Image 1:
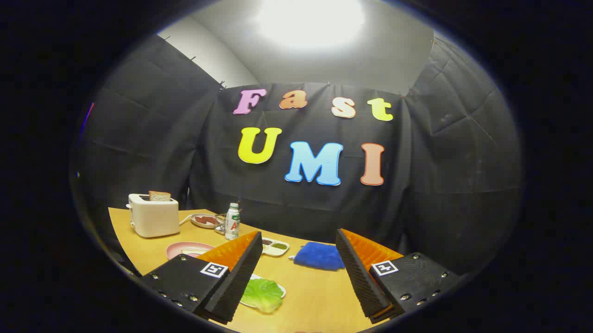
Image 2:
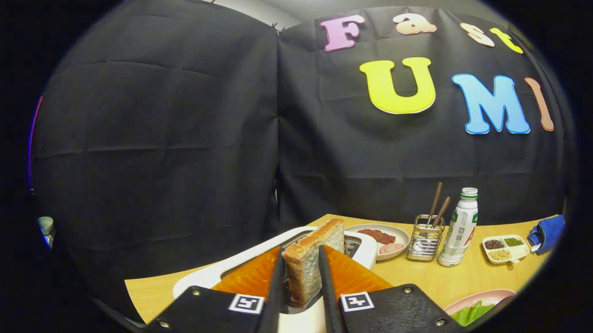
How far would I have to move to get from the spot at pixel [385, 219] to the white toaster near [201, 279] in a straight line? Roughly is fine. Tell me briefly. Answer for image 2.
About 67 cm.
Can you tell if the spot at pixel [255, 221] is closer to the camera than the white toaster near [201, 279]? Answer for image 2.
no
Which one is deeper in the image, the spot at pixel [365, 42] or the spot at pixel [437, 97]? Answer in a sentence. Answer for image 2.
The spot at pixel [365, 42] is more distant.
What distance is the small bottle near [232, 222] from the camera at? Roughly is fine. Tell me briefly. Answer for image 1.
About 55 cm from the camera.
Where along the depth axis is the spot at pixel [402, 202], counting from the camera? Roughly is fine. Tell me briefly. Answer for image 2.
Approximately 58 cm.
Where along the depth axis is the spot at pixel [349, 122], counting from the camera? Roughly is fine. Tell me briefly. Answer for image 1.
87 cm from the camera.
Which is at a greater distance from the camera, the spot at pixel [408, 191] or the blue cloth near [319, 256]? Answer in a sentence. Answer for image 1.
The spot at pixel [408, 191] is deeper.
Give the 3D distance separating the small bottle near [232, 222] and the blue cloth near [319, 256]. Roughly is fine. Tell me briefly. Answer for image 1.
Roughly 38 cm in a straight line.
